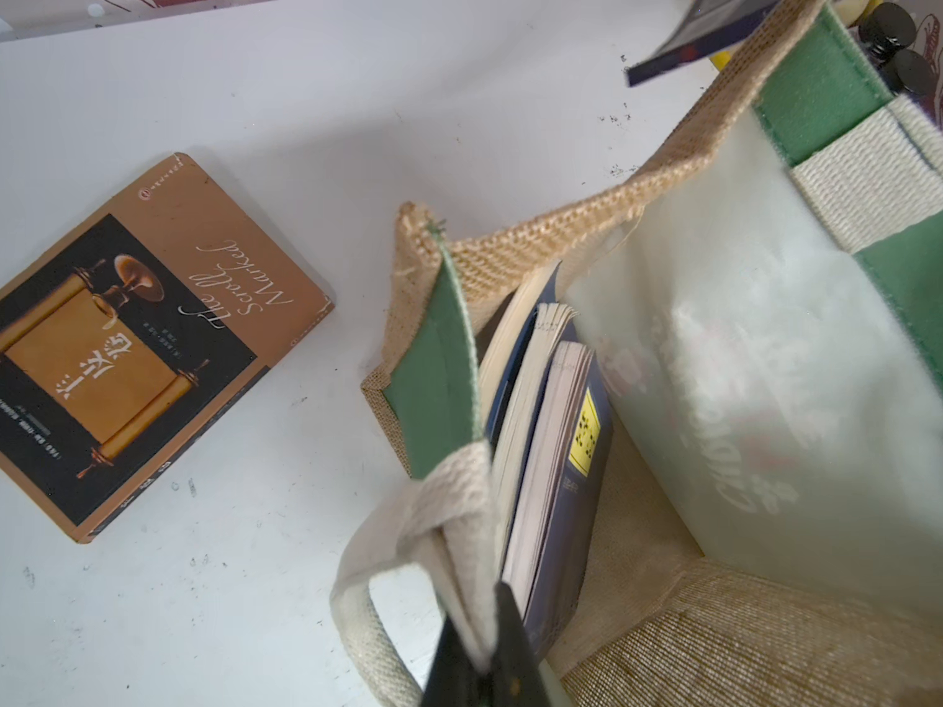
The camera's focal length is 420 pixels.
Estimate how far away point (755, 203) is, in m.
0.170
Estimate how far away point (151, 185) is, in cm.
29.3
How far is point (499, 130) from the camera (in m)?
0.383
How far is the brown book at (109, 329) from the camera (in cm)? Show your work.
Physical size ≈ 15.0 cm
Edges: (40, 258), (205, 429)
Size in the image = √((205 - 40)² + (429 - 258)²) = 238 px
Distance = focal length × physical size / size in the image = 420 × 15.0 / 238 = 26.5 cm
